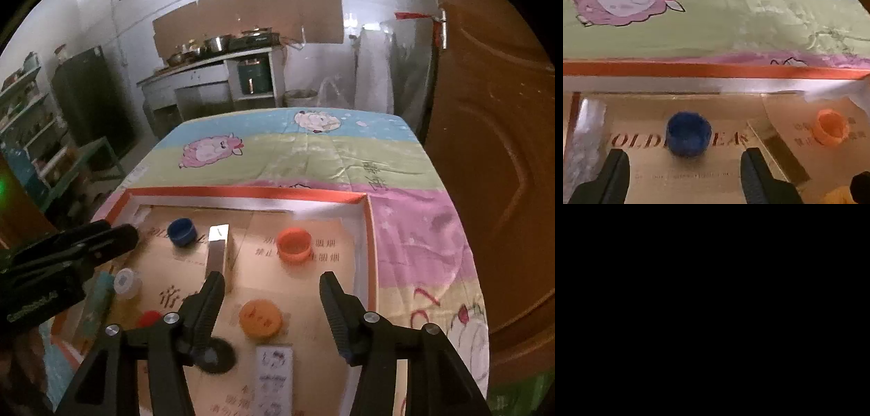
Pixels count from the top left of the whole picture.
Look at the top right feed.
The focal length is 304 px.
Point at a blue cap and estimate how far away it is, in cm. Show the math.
Position in the image: (688, 132)
Endpoints: (685, 158), (691, 112)
Size in pixels = √((691 - 685)² + (158 - 112)²) = 46 px
Real size ≈ 3.2 cm
Distance = focal length × real size / size in pixels = 304 × 3.2 / 46 = 21.1 cm
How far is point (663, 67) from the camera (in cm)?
21.4
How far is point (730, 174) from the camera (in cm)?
19.2
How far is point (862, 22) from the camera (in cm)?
37.8
